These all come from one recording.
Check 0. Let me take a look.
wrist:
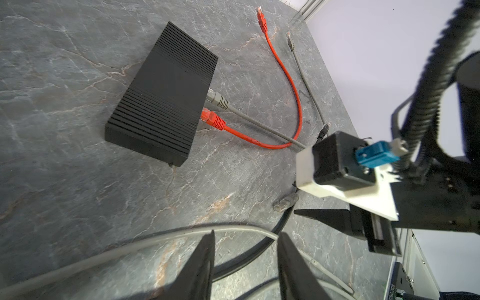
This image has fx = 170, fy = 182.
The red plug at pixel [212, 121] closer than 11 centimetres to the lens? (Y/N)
N.
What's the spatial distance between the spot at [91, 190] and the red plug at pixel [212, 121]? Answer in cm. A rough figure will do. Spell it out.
Twelve centimetres.
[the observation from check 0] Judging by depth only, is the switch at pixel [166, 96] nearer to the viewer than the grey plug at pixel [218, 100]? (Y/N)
Y.
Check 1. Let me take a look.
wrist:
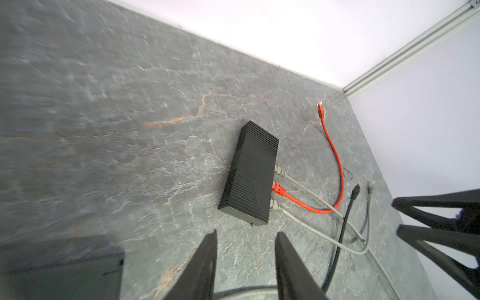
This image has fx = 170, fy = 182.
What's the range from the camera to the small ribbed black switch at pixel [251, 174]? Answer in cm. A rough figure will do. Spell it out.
Twenty-five centimetres.
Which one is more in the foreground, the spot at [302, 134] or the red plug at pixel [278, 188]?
The red plug at pixel [278, 188].
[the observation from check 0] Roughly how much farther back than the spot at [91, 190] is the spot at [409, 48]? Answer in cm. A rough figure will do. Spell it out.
Thirty-four centimetres.
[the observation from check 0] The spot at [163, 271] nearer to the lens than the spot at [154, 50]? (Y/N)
Y.
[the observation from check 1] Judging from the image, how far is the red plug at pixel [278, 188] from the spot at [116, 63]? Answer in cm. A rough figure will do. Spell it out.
Twenty-nine centimetres.
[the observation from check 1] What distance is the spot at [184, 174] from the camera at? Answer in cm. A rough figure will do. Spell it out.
Twenty-two centimetres.
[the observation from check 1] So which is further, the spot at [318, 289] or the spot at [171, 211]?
The spot at [171, 211].
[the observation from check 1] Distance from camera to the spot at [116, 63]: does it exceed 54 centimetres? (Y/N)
N.
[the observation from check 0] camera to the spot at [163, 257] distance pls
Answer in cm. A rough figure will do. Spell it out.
Fourteen centimetres.
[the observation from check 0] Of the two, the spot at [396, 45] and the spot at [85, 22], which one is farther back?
The spot at [396, 45].
